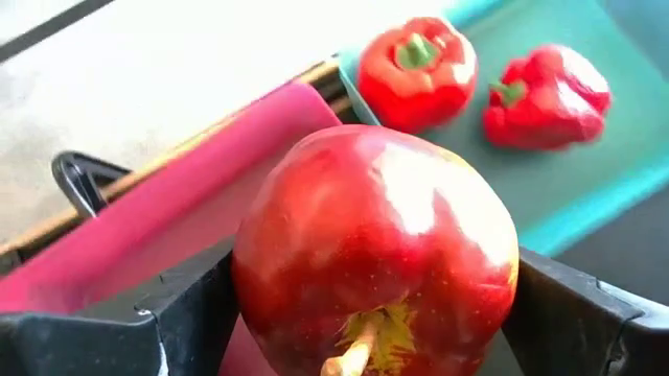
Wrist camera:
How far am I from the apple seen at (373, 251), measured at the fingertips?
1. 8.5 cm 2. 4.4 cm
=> 2.
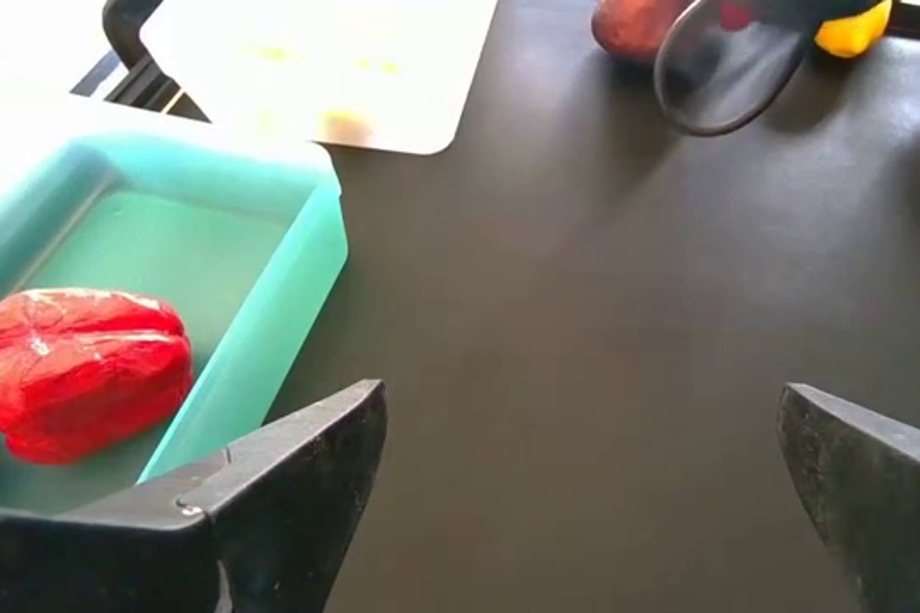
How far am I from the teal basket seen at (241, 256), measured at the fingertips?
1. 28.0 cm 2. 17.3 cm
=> 1.
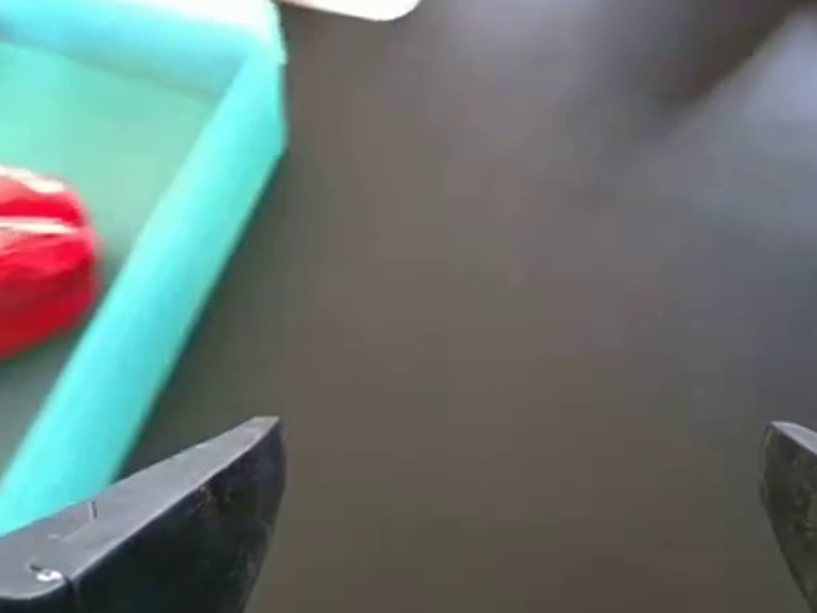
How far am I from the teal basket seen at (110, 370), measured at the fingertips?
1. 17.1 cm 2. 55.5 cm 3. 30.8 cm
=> 1.
